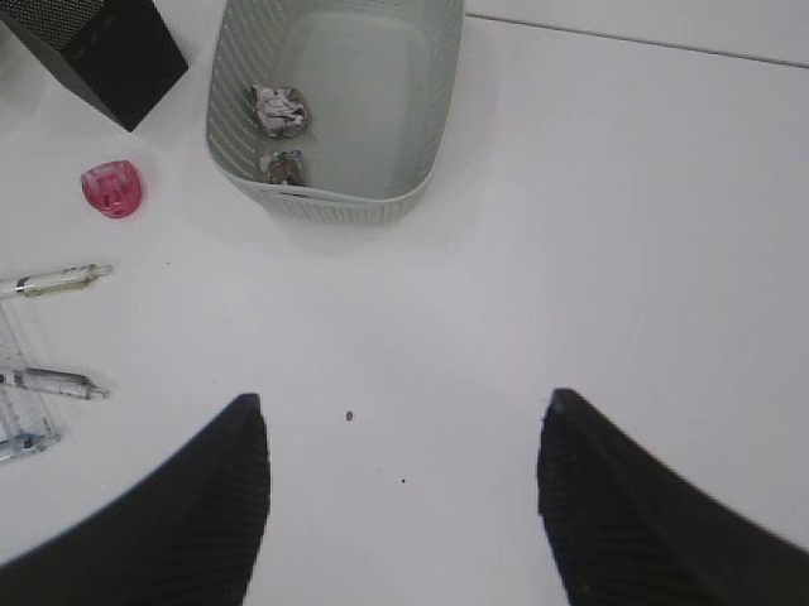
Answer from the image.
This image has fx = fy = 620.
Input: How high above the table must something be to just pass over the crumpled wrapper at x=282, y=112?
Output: Its top is 3.9 centimeters up.
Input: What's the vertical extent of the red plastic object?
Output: I'd say 1.8 centimeters.
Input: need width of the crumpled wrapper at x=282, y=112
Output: Roughly 3.8 centimeters.
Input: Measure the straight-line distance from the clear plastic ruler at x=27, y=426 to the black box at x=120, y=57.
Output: The distance is about 26.1 centimeters.
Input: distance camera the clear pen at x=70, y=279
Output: I'd estimate 44.8 centimeters.
